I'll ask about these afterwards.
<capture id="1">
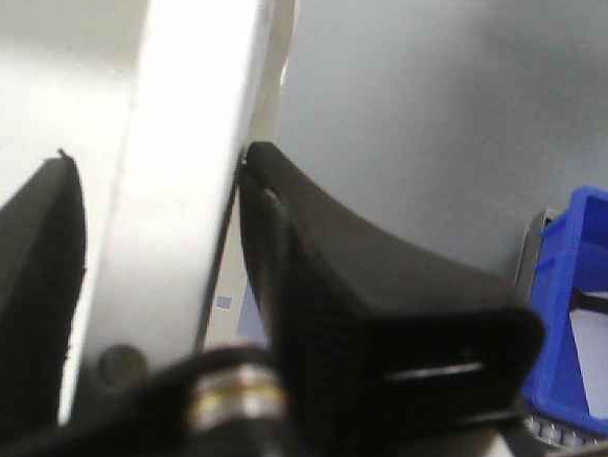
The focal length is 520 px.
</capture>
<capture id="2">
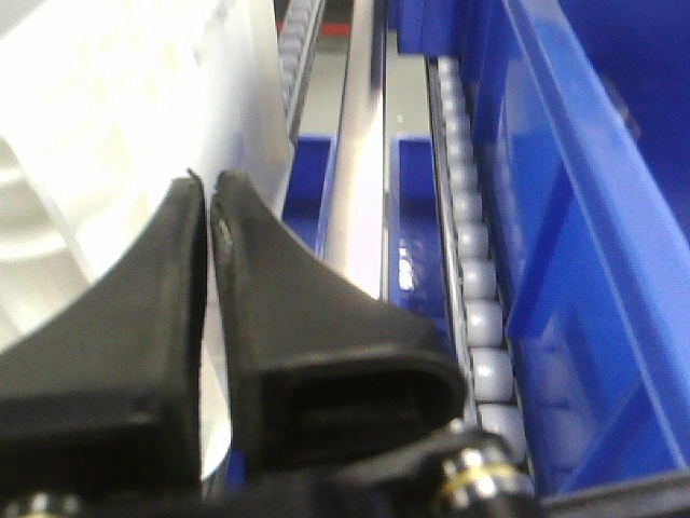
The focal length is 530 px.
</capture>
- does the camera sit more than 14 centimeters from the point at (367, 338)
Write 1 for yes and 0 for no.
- 0
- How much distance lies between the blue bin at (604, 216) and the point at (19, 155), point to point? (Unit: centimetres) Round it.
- Approx. 15 centimeters
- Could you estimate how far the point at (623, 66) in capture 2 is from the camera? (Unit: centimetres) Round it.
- Approx. 47 centimeters
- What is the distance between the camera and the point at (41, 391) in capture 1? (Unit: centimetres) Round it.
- Approx. 9 centimeters
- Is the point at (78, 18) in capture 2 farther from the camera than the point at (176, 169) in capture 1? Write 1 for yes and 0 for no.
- 1
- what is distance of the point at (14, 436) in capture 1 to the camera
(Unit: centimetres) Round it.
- Approx. 8 centimeters
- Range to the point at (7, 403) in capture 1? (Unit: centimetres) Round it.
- Approx. 7 centimeters
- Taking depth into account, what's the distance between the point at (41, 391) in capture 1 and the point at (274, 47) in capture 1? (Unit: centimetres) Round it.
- Approx. 14 centimeters
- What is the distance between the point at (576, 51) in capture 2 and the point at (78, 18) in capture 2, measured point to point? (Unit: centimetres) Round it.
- Approx. 17 centimeters
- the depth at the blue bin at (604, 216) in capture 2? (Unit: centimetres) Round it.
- Approx. 15 centimeters
